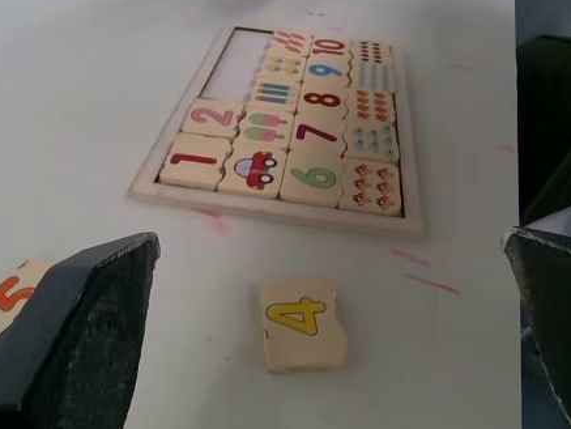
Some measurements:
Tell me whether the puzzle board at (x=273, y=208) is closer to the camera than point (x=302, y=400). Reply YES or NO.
NO
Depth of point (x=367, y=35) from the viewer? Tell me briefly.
Somewhere near 15.3 in.
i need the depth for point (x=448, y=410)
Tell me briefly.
Roughly 6.7 in from the viewpoint.
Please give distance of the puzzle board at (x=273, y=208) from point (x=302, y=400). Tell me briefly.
approx 3.5 in
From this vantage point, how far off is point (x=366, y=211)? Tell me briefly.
Looks like 9.2 in.
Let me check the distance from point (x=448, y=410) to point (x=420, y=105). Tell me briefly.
7.8 in or so.
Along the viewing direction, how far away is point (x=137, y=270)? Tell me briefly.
Looks like 3.6 in.
